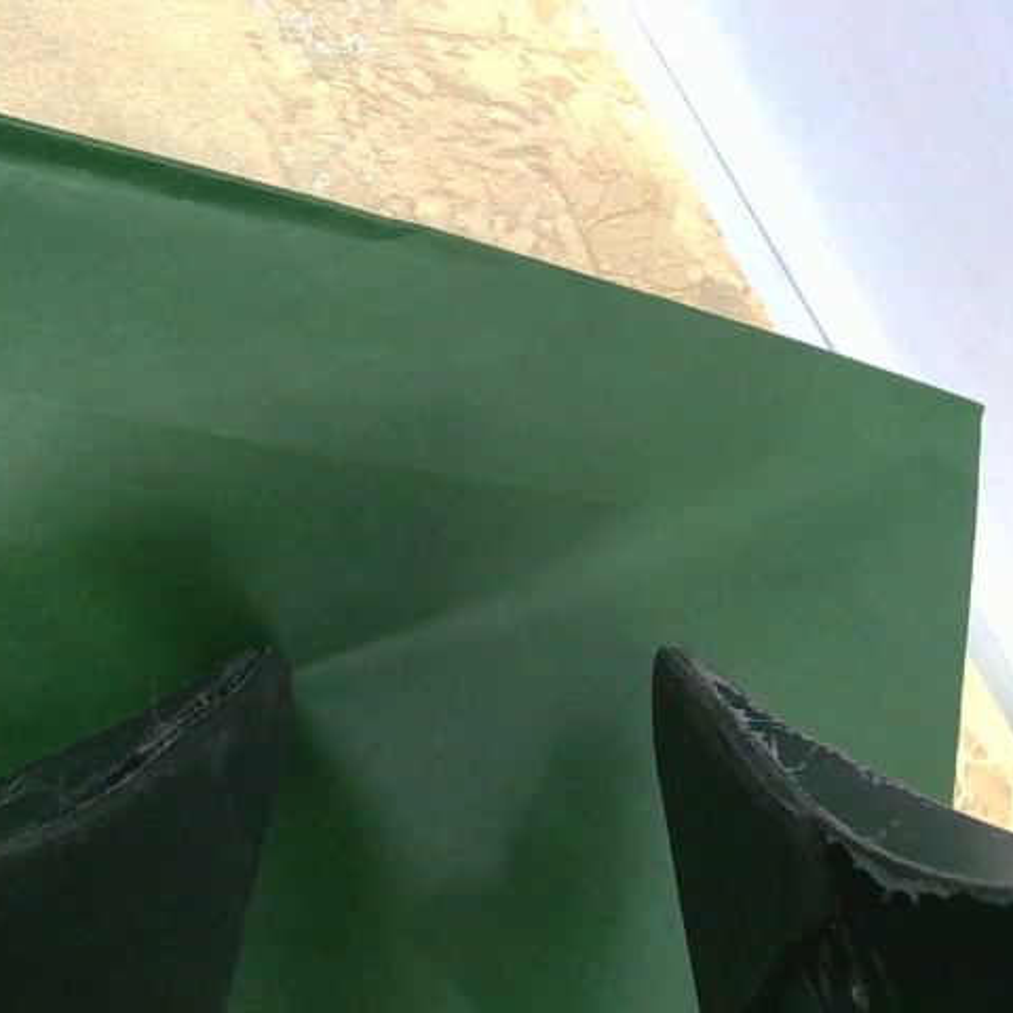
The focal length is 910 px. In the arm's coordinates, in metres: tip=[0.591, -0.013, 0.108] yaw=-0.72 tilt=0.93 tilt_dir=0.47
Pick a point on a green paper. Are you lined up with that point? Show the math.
Green paper: at (104, 416)
Spot straight below the gripper: (411, 643)
Offset right in the image ≈ -0.053 m
Offset up in the image ≈ 0.040 m
Image right, in the arm's axes = (cos(yaw), sin(yaw)) = (cos(-0.72), sin(-0.72)) = (0.752, -0.659)
Image up, in the arm's axes = (-sin(yaw), cos(yaw)) = (0.659, 0.752)
Move = offset right · image right + offset up · image up = -0.053 · (0.752, -0.659) + 0.040 · (0.659, 0.752) = (-0.013, 0.065) m
Goal = tip + move = (0.591, -0.013) + (-0.013, 0.065) = (0.578, 0.052) m
Distance to move = √((-0.013)² + 0.065²) = 0.066 m
Lined up (within 0.02 m)? 0.066 ≥ 0.02, so no
